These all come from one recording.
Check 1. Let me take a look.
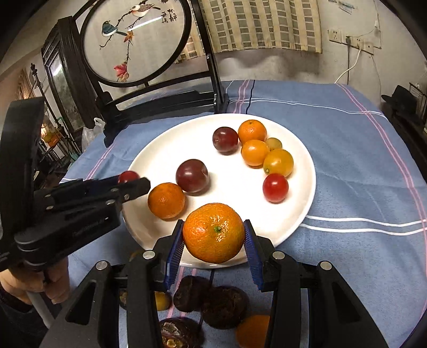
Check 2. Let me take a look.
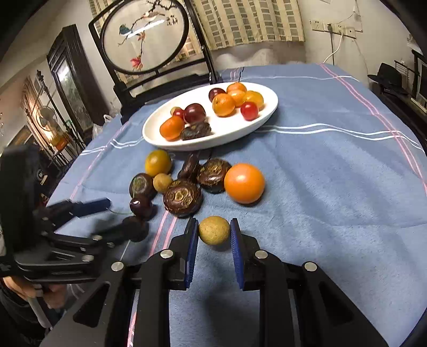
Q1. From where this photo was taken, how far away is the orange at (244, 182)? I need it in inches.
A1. approx. 5.6 inches

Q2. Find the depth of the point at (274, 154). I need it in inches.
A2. approx. 7.5 inches

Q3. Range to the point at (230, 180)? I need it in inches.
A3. approx. 5.9 inches

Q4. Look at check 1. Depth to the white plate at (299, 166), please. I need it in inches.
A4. approx. 7.4 inches

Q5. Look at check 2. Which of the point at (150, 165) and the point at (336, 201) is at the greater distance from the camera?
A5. the point at (150, 165)

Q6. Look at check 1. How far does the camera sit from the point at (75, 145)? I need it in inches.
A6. approx. 57.7 inches

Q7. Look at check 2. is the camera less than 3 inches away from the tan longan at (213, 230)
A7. nope

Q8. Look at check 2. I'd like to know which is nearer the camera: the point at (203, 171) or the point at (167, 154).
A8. the point at (203, 171)

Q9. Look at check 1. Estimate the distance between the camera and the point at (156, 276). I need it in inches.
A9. approx. 2.5 inches

